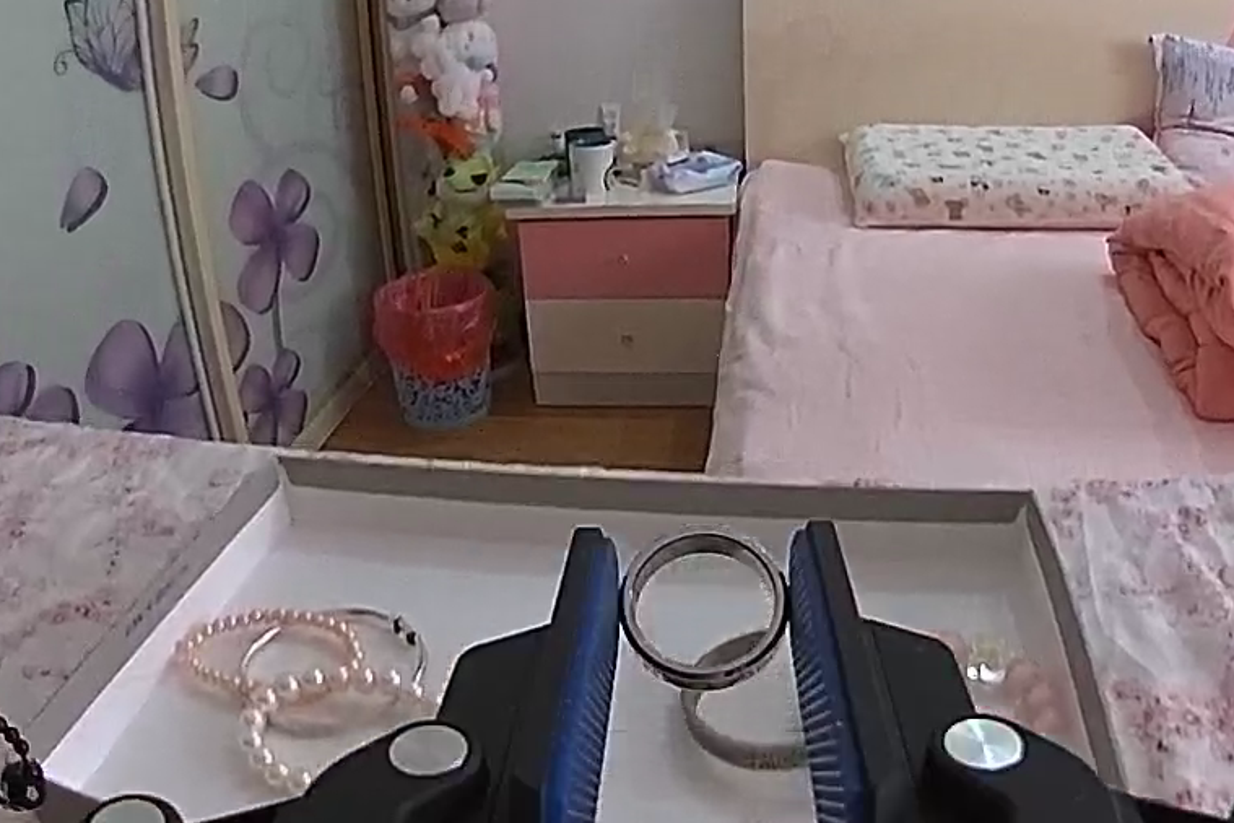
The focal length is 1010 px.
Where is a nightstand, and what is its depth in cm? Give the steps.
Position in the image: (621, 280)
Edge pixels: (620, 189), (620, 404)
Size in the image = 404 - 189 = 215 px
Actual size ≈ 46.0 cm
Depth = focal length × actual size / size in the image = 1010 × 46.0 / 215 = 216.1 cm
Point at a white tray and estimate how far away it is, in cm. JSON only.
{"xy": [459, 552], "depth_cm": 40.2}
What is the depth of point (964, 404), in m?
1.189
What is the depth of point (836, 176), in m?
2.104
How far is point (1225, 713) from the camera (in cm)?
29.4
